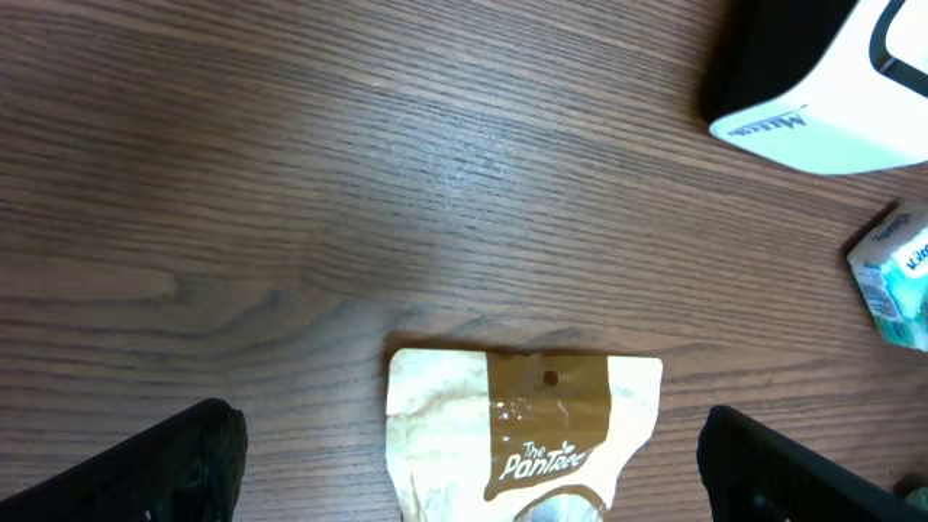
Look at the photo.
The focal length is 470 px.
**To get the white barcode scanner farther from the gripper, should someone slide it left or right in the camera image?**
Right.

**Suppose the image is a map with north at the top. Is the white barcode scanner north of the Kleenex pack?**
Yes.

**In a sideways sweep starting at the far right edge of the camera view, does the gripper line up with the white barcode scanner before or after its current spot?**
Before.

